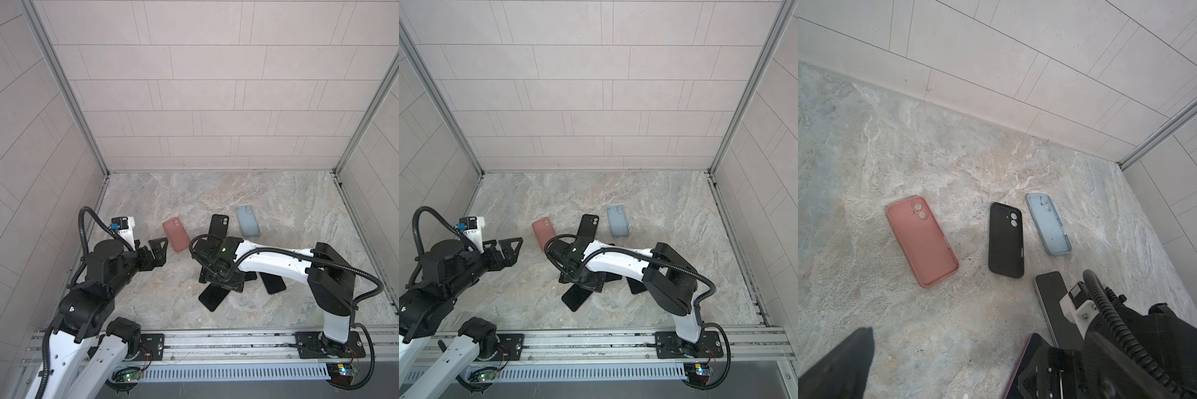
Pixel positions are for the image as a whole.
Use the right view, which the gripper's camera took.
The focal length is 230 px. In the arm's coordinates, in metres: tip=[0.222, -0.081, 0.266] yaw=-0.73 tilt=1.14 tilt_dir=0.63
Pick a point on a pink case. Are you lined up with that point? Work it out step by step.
Pink case: pixel (922, 241)
Spot straight below the gripper: (893, 372)
Gap right in the image ≈ 0.011 m
Gap up in the image ≈ 0.176 m
Image right, in the arm's axes = (cos(yaw), sin(yaw)) = (cos(-0.73), sin(-0.73)) = (0.745, -0.667)
Image up, in the arm's axes = (-sin(yaw), cos(yaw)) = (0.667, 0.745)
Move = gap right * image right + gap up * image up = 0.011 * (0.745, -0.667) + 0.176 * (0.667, 0.745) = (0.126, 0.124) m
Target = tip + move = (0.222, -0.081) + (0.126, 0.124) = (0.348, 0.043) m
Distance to move = sqrt(0.126^2 + 0.124^2) = 0.177 m
Lined up (within 0.02 m)? 0.177 >= 0.02, so no
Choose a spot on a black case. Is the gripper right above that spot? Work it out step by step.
Black case: pixel (1005, 241)
Spot straight below the gripper: (893, 372)
Gap right in the image ≈ 0.177 m
Gap up in the image ≈ 0.208 m
Image right, in the arm's axes = (cos(yaw), sin(yaw)) = (cos(-0.73), sin(-0.73)) = (0.745, -0.667)
Image up, in the arm's axes = (-sin(yaw), cos(yaw)) = (0.667, 0.745)
Move = gap right * image right + gap up * image up = 0.177 * (0.745, -0.667) + 0.208 * (0.667, 0.745) = (0.271, 0.037) m
Target = tip + move = (0.222, -0.081) + (0.271, 0.037) = (0.493, -0.044) m
Distance to move = sqrt(0.271^2 + 0.037^2) = 0.274 m
Lined up (within 0.02 m)? 0.274 >= 0.02, so no
